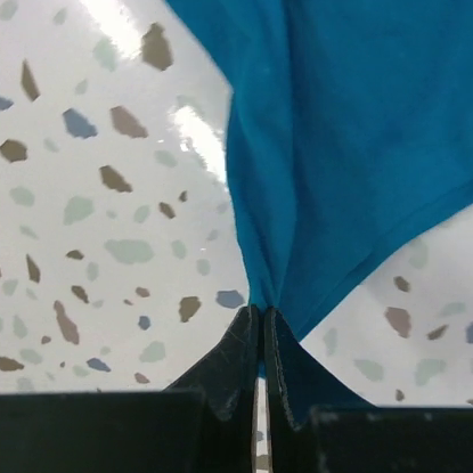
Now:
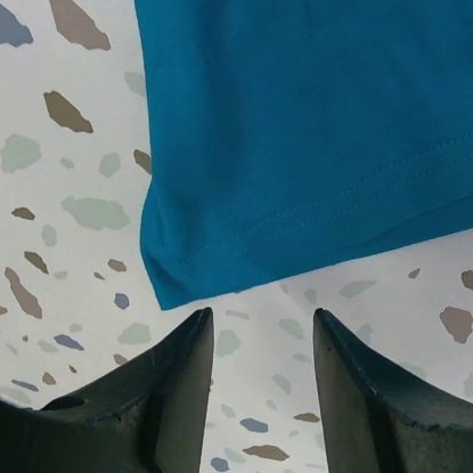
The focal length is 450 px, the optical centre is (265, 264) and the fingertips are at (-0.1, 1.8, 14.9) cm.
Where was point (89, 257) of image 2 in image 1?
[121, 286]
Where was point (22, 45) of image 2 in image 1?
[89, 137]
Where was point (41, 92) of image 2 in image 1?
[98, 166]
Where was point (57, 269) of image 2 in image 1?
[95, 299]
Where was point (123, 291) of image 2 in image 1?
[146, 313]
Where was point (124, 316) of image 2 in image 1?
[145, 336]
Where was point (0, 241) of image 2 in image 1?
[54, 278]
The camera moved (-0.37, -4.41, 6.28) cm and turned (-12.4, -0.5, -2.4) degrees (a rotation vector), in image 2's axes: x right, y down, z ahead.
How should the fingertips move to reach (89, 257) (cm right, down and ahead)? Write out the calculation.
Same point in image 1: (121, 286)
Lens distortion: small
Without the rotation = (121, 286) rotated by (12.4, 0.5, 2.4) degrees = (125, 182)
Shift in y = 182 - 257 = -75 px
Pixels from centre = 182 - 264 = -82 px
Depth = (focal length * move down - pixels from centre * move ahead) / shift = (450 * (-4.41) - (-82) * 6.28) / (-75) = (-1984.5 - (-514.96)) / (-75) = -1469.54 / (-75) = 19.6 cm
Right of the camera = (x - centre x) * depth / focal length = (89 - 265) * 19.6 / 450 = -7.7 cm
Down from the camera = (y - centre y) * depth / focal length = (257 - 264) * 19.6 / 450 = -0.3 cm
From the fingertips = (right, down, depth) - fingertips = (-7.7, -0.3, 19.6) - (-0.1, 1.8, 14.9) = (-7.6, -2.1, 4.7) cm
Would closing now pinch that exact spot? no
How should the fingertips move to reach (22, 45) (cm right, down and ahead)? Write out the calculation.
Same point in image 1: (89, 137)
Lens distortion: small
Without the rotation = (89, 137) rotated by (12.4, 0.5, 2.4) degrees = (85, 16)
Shift in x = 85 - 22 = 63 px
Pixels from centre = 85 - 265 = -180 px
Depth = (focal length * move right - pixels from centre * move ahead) / shift = (450 * (-0.37) - (-180) * 6.28) / 63 = (-166.5 - (-1130.4)) / 63 = 963.9 / 63 = 15.3 cm
Right of the camera ~ -8.4 cm
Down from the camera ~ -7.6 cm
From the fingertips = (right, down, depth) - fingertips = (-8.4, -7.6, 15.3) - (-0.1, 1.8, 14.9) = (-8.3, -9.4, 0.4) cm
Would closing now pinch that exact spot? no
